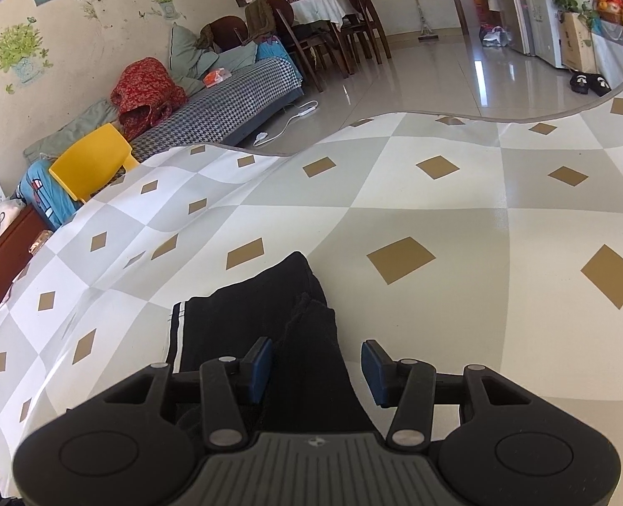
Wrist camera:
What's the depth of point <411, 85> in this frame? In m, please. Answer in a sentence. Measured from the camera, point <411, 85> is 1.67 m away.
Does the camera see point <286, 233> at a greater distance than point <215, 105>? No.
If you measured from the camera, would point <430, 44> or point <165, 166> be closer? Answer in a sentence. Of point <430, 44> and point <165, 166>, the lower depth value goes to point <165, 166>.
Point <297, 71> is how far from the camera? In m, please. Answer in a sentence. From the lens, point <297, 71> is about 1.85 m away.
